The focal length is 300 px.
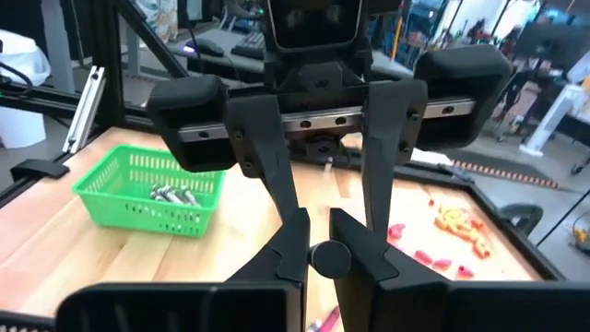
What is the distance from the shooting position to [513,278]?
42.4cm

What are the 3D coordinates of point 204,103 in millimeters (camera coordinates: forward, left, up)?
(157, 47, 34)

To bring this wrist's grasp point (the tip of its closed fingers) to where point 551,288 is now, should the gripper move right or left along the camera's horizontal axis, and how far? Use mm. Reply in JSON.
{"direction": "right", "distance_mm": 20}

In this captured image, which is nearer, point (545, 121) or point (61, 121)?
point (61, 121)

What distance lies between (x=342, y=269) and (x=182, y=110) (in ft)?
0.411

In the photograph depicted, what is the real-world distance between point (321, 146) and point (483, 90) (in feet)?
0.304

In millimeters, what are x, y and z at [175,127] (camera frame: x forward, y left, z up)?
(169, 67, 23)

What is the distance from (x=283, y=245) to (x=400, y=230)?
1.402 ft

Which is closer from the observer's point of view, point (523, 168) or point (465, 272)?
point (465, 272)

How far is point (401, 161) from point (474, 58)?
0.064 meters

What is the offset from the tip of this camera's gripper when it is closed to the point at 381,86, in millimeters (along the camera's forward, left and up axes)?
(38, -33, 59)

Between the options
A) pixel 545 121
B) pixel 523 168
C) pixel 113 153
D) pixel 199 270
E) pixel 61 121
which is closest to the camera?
pixel 199 270

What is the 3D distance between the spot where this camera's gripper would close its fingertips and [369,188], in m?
0.036

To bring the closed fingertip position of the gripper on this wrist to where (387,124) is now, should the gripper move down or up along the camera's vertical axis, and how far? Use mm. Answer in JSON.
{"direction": "up", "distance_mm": 40}

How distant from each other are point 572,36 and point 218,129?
15.439 feet

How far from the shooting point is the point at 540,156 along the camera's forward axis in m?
3.658

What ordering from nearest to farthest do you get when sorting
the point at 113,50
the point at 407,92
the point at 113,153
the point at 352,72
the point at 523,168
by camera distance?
the point at 407,92 < the point at 352,72 < the point at 113,153 < the point at 113,50 < the point at 523,168

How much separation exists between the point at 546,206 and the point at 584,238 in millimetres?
393

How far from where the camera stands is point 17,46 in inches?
59.70

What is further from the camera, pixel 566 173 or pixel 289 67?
pixel 566 173

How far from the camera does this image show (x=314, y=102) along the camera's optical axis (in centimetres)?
16.9

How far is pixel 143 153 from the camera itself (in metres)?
0.411

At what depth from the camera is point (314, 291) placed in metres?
0.333

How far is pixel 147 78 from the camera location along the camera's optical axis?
3164 millimetres

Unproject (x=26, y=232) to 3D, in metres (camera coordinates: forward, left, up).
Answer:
(0.319, 0.288, -0.070)

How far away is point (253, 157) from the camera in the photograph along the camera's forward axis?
0.172 metres

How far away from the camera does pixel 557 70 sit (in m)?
3.463
